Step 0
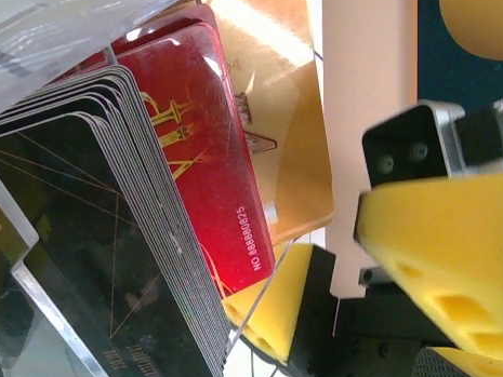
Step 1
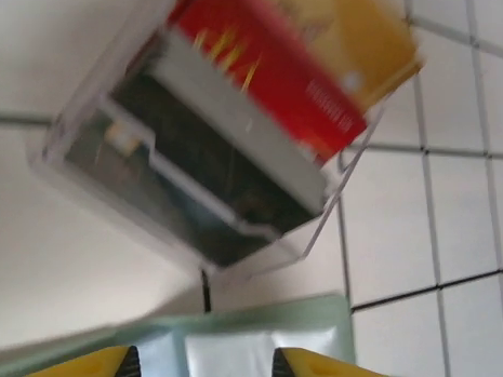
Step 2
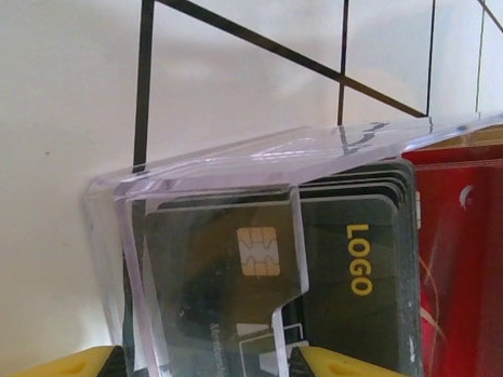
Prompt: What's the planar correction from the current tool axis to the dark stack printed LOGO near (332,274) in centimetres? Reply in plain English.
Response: Lining up the fingers on the dark stack printed LOGO near (332,274) means moving them 2.5 cm right and 2.2 cm up.

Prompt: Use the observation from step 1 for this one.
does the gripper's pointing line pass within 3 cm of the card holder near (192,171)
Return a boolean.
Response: true

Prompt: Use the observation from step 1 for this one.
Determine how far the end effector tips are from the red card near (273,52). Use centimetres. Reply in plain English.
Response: The red card near (273,52) lies roughly 11.7 cm from the fingertips.

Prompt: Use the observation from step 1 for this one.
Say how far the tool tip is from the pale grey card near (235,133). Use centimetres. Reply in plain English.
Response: Distance from the claw tips to the pale grey card near (235,133) is estimated at 7.9 cm.

